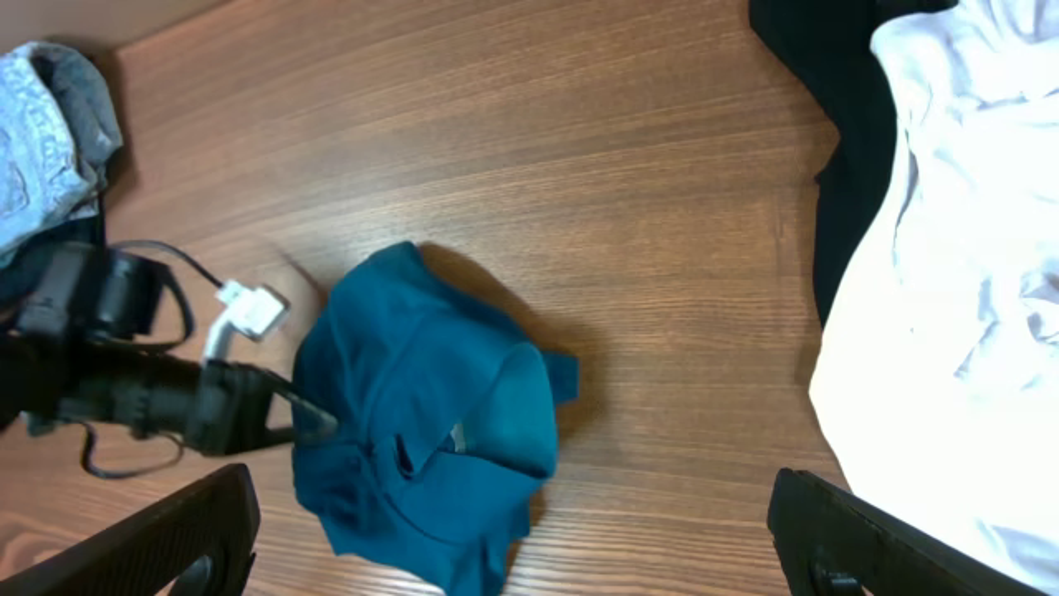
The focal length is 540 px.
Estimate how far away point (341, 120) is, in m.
0.495
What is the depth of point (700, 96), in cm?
37.7
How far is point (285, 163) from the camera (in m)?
0.520
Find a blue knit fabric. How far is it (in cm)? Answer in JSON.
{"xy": [421, 365], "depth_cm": 39.5}
